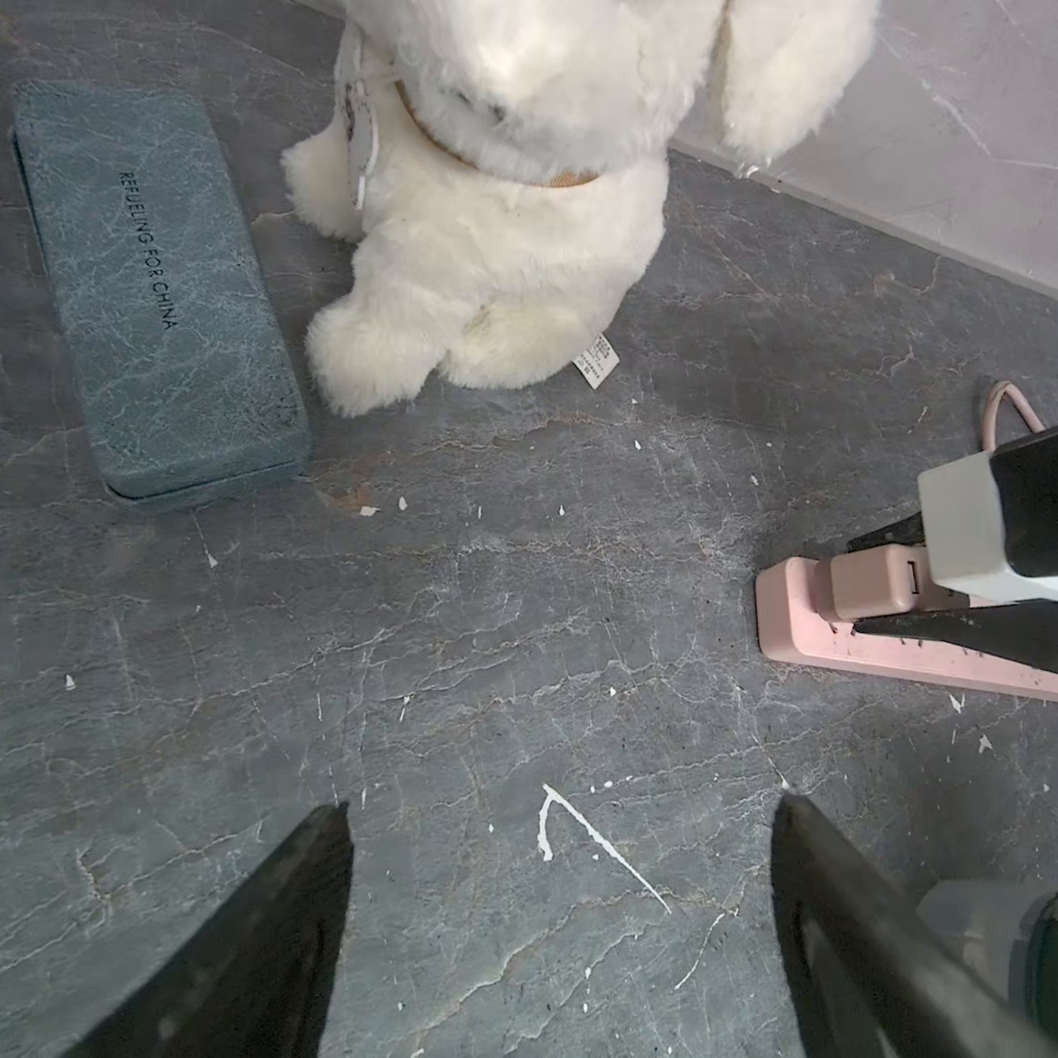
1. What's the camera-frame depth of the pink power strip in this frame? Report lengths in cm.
27.2 centimetres
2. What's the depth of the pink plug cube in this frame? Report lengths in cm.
25.1 centimetres
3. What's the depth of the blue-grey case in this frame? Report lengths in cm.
21.3 centimetres
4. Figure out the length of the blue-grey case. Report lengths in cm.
15.9 centimetres
